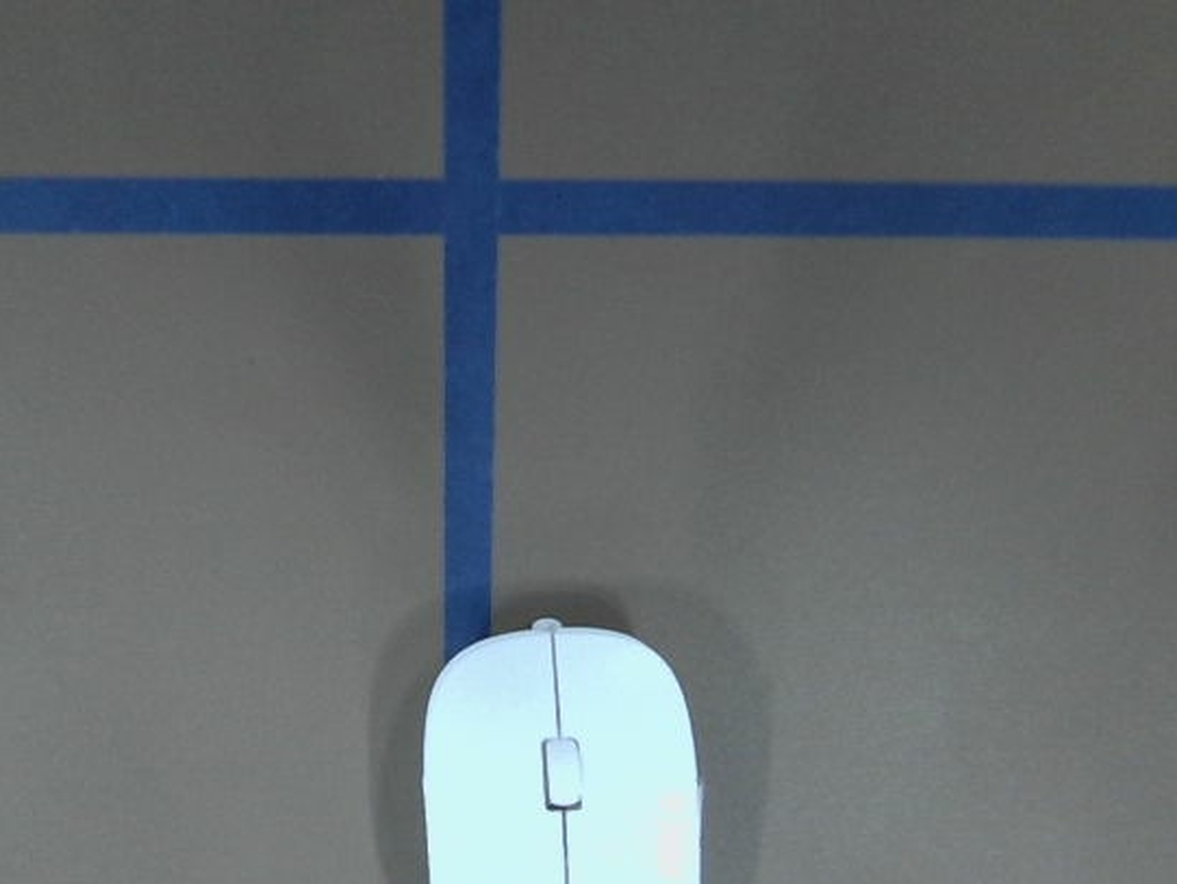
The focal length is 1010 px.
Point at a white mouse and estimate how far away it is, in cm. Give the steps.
Pixel: (559, 761)
Edges: (428, 830), (698, 830)
Size in pixels = 698 - 428 = 270 px
Actual size ~ 5.5 cm
Distance = focal length * actual size / size in pixels = 1010 * 5.5 / 270 = 20.6 cm
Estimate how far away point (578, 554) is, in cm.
20.9
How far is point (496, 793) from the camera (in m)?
0.204
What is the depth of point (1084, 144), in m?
0.183
